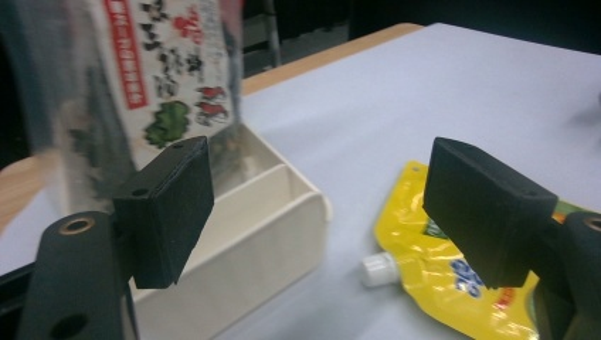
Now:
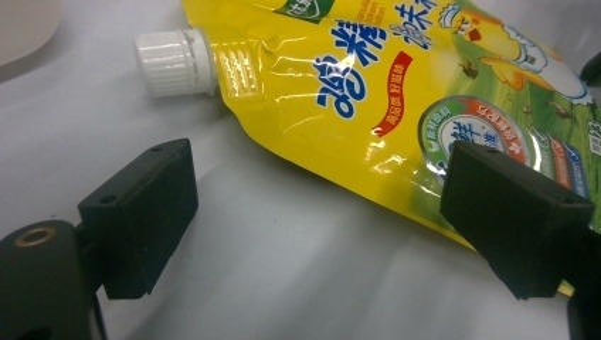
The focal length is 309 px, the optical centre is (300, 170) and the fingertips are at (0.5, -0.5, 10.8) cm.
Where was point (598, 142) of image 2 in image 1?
out of view
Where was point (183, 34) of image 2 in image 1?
[383, 256]
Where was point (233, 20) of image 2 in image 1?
[402, 241]
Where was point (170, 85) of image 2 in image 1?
[378, 280]
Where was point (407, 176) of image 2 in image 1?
[523, 337]
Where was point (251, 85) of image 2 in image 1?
[418, 280]
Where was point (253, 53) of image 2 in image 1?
[416, 261]
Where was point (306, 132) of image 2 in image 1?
[453, 306]
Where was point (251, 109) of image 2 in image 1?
[419, 292]
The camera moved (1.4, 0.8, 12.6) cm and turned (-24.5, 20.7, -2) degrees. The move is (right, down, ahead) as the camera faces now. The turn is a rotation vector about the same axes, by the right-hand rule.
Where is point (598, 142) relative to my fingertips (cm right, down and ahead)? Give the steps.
In image 1: out of view, so can't triangulate
Depth ≈ 12.5 cm
Right of the camera = (x − centre x) × depth ÷ focal length = (598 − 300) × 12.5 ÷ 309 = 12.1 cm
Down from the camera = (y − centre y) × depth ÷ focal length = (142 − 170) × 12.5 ÷ 309 = -1.1 cm
From the fingertips = (right, down, depth) − fingertips = (12.1, -1.1, 12.5) − (0.5, -0.5, 10.8) = (11.6, -0.6, 1.7) cm
Is that point where the fingertips would close? no
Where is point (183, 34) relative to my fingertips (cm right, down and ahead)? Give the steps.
In image 1: (383, 256)
Lens distortion: small
Without the rotation = (383, 256) rotated by (24.5, -20.7, 2) degrees = (266, 120)
Parallax in y = 120 − 34 = 86 px
Pixels from centre = 120 − 170 = -50 px
Depth = (focal length × move down − pixels from centre × move ahead) ÷ parallax = (309 × 0.8 − (-50) × 12.6) ÷ 86 = (247.2 − (-630)) ÷ 86 = 877.2 ÷ 86 = 10.2 cm
Right of the camera = (x − centre x) × depth ÷ focal length = (183 − 300) × 10.2 ÷ 309 = -3.9 cm
Down from the camera = (y − centre y) × depth ÷ focal length = (34 − 170) × 10.2 ÷ 309 = -4.5 cm
From the fingertips = (right, down, depth) − fingertips = (-3.9, -4.5, 10.2) − (0.5, -0.5, 10.8) = (-4.4, -4.0, -0.6) cm
Is that point where the fingertips would close? no
